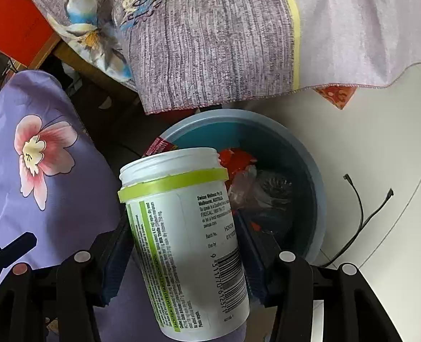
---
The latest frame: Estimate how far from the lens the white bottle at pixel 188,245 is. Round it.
roughly 8 cm
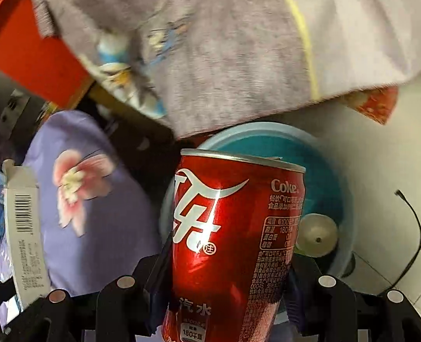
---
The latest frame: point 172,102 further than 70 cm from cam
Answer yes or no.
no
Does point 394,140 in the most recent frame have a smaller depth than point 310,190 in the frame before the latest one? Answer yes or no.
no
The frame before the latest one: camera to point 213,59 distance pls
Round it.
roughly 25 cm
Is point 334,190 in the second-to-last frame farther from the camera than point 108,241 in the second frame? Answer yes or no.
yes
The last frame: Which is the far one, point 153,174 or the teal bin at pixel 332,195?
point 153,174
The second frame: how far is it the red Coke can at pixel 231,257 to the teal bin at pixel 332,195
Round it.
roughly 21 cm
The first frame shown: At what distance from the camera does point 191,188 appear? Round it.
roughly 9 cm
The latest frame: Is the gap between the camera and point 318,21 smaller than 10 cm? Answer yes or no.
no
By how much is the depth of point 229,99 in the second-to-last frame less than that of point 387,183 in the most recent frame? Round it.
25 cm
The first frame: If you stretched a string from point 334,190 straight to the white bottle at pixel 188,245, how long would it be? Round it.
roughly 62 cm
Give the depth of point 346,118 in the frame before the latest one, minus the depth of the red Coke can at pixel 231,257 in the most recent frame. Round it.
53 cm
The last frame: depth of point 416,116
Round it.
roughly 52 cm
